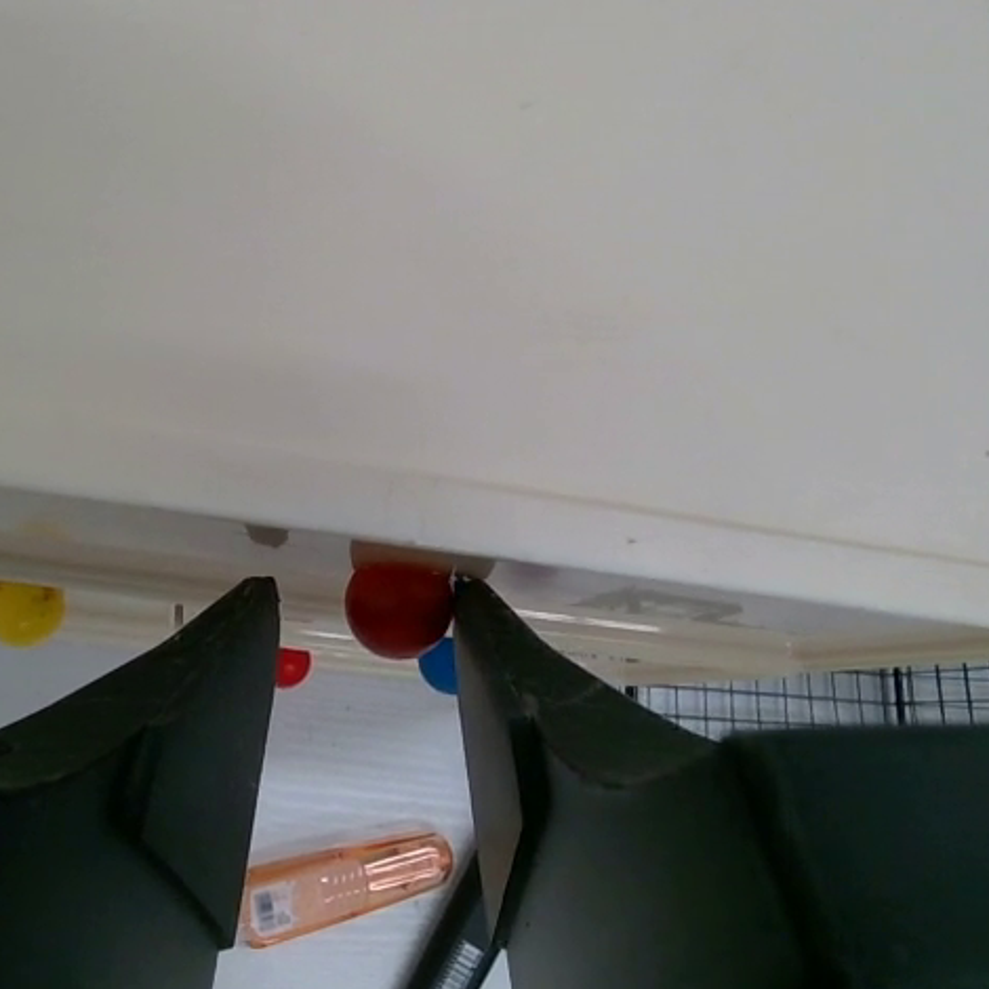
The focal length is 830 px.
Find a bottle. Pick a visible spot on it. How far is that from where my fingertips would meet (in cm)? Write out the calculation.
Where the fingertips would meet: at (358, 596), depth ~ 14.9 cm
Bottle: at (297, 895), depth ~ 30.1 cm
Forward = object depth - fingertip depth = 30.1 - 14.9 = 15.2 cm
Right of the fingertips ~ -2.8 cm
Down from the fingertips ~ 12.7 cm
Straight-line distance = sqrt(forward**2 + right**2 + down**2) = sqrt(15.2**2 + (-2.8)**2 + 12.7**2) = 20.0 cm
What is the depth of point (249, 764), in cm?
12.3
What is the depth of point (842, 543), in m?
0.122
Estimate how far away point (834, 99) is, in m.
0.145
